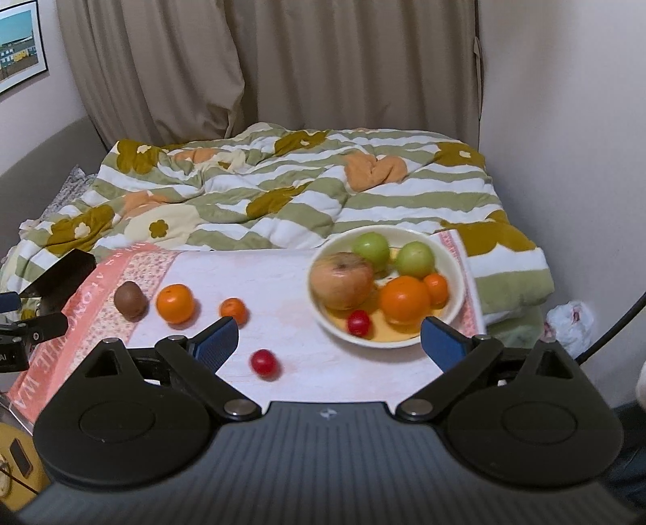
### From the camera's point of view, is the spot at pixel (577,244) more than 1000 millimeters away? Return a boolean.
False

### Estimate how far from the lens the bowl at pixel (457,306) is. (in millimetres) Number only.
313

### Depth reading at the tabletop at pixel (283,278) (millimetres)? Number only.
422

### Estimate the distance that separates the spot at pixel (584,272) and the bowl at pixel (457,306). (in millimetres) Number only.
557

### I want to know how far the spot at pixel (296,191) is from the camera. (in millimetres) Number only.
926

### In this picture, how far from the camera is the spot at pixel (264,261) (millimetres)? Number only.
453

